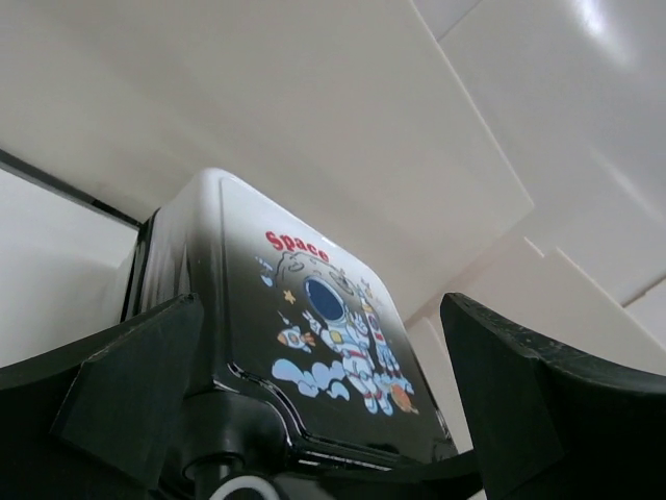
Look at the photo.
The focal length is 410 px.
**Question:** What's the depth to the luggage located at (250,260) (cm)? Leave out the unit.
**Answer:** 43

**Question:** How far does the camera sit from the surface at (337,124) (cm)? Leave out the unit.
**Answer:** 68

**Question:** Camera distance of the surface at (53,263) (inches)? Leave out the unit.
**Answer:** 20

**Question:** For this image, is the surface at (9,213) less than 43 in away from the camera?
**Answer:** Yes

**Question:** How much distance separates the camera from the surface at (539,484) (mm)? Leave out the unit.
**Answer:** 81

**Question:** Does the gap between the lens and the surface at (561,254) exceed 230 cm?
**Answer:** No

